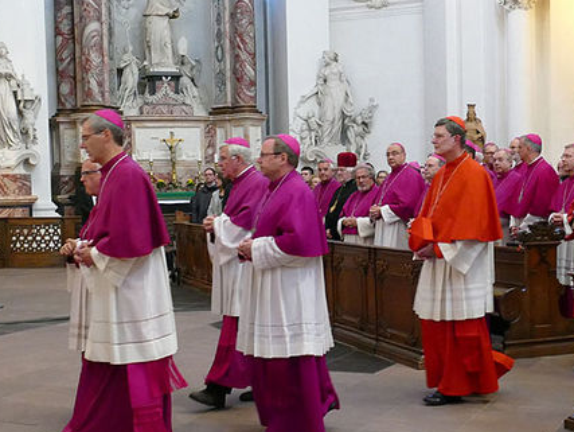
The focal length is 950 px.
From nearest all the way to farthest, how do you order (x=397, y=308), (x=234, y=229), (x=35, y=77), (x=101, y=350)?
(x=101, y=350), (x=234, y=229), (x=397, y=308), (x=35, y=77)

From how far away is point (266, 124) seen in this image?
22408mm

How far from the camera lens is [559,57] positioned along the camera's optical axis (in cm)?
1983

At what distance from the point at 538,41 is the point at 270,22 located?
21.3ft

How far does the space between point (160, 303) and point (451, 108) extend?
15233 millimetres

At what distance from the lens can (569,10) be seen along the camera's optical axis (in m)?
19.9

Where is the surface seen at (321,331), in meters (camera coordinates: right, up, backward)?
(0.21, -0.69, -5.65)

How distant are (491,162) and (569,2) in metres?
11.2

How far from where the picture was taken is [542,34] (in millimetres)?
19540

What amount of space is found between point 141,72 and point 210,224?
16.0m

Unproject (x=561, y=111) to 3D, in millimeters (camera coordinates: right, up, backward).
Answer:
(5698, 2177, -19649)

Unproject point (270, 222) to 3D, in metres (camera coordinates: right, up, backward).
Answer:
(-0.09, -0.04, -5.64)

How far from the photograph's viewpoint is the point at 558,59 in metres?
19.8

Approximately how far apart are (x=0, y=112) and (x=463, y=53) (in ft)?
30.3

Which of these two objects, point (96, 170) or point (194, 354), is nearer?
point (96, 170)

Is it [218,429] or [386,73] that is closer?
[218,429]

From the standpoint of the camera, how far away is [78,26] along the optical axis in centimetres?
2061

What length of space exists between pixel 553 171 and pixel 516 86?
33.9ft

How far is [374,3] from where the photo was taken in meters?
21.2

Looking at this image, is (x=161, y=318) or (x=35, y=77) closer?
(x=161, y=318)

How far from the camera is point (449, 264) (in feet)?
21.3

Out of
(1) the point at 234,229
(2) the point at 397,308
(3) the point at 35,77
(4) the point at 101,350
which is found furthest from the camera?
(3) the point at 35,77

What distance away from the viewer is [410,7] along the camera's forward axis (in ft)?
68.6
